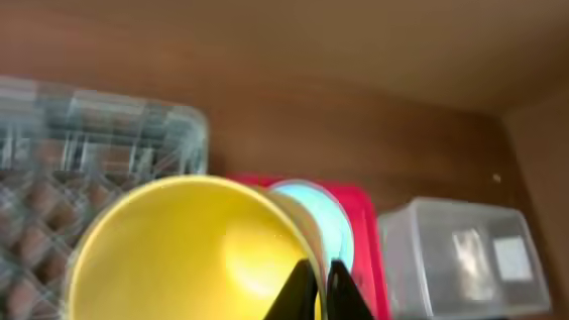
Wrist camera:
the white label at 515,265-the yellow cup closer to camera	The yellow cup.
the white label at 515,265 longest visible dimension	80 millimeters.
